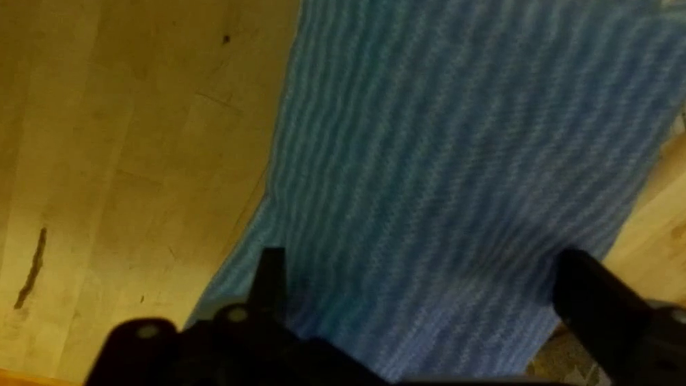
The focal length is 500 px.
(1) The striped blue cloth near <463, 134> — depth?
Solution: approximately 13.9 cm
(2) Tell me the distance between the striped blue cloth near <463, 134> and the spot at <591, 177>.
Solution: approximately 4.0 cm
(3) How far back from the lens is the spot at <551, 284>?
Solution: approximately 16.4 cm
